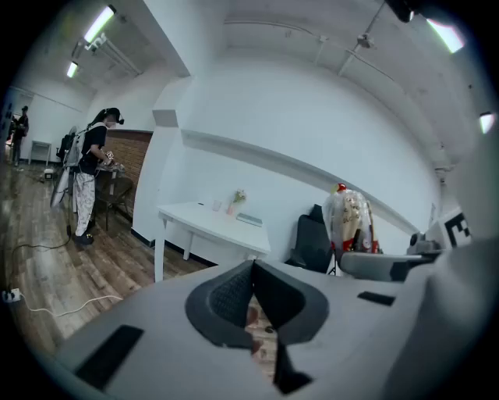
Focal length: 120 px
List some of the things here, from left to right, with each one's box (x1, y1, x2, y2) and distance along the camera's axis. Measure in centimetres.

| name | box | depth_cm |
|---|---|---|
| white table | [154, 202, 271, 282] | 75.7 |
| flower vase | [227, 203, 237, 216] | 115.1 |
| black office chair | [285, 206, 333, 273] | 105.3 |
| clear plastic bag | [322, 184, 380, 262] | 13.6 |

